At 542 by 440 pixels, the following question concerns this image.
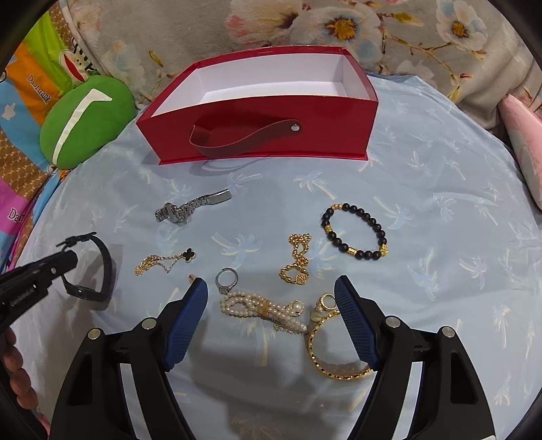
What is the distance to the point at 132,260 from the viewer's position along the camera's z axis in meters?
0.20

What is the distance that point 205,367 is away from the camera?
133mm

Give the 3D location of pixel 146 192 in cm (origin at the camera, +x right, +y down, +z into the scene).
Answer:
(-18.6, -5.2, 26.8)

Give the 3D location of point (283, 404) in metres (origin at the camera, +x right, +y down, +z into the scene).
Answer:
(0.008, 0.128, 0.112)

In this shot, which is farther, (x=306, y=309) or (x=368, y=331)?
(x=306, y=309)

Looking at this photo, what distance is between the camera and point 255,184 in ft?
0.81

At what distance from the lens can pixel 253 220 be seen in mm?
215

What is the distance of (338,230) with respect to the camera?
0.646 ft

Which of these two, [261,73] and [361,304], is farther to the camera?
[261,73]

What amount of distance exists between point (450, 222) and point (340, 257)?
0.507 feet

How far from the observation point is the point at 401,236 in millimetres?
184

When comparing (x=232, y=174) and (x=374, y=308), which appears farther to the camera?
(x=232, y=174)

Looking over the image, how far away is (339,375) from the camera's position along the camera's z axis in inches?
4.73

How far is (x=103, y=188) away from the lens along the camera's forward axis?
30.1cm

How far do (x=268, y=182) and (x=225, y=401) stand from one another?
0.753 ft

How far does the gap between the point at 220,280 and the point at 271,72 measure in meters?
0.42

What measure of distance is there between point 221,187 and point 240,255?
0.10m
